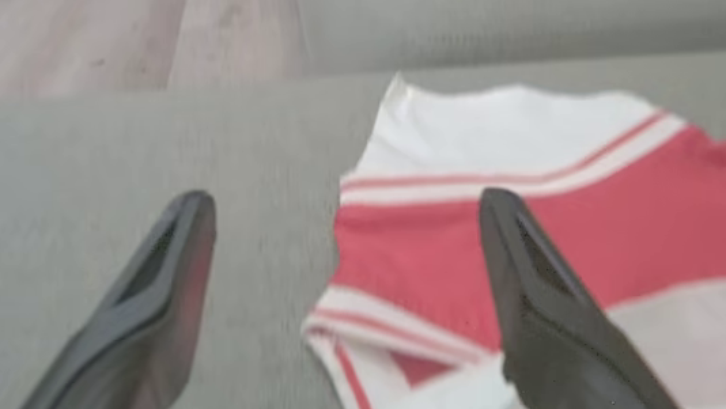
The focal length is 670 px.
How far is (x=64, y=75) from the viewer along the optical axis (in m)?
1.25

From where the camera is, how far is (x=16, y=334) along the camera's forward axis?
22.9cm

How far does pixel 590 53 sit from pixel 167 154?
40.8 centimetres

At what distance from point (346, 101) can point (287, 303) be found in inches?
6.71

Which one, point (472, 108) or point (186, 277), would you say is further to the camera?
point (472, 108)

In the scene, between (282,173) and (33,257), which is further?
(282,173)

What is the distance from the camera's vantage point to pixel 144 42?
4.566 ft

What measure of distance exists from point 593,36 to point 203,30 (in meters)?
1.06

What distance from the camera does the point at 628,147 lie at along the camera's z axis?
294 millimetres

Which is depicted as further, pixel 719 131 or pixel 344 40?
pixel 344 40

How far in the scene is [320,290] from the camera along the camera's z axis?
242 mm

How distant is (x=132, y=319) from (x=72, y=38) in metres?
1.50

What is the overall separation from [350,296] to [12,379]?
0.11 metres

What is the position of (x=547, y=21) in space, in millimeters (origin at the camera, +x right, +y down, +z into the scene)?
(162, -162, 581)

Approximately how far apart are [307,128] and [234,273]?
0.12 metres

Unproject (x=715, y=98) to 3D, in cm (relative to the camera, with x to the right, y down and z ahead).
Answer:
(19.3, -5.8, 36.4)

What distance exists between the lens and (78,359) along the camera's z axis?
7.5 centimetres

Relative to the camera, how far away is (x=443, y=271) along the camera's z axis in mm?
244

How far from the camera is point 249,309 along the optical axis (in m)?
0.23

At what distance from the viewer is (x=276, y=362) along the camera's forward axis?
0.712 feet

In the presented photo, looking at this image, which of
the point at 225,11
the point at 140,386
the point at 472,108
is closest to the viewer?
the point at 140,386

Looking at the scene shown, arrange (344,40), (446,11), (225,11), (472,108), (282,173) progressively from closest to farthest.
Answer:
(282,173) → (472,108) → (446,11) → (344,40) → (225,11)

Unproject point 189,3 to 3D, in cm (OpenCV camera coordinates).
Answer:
(-42.7, -49.6, 159.4)
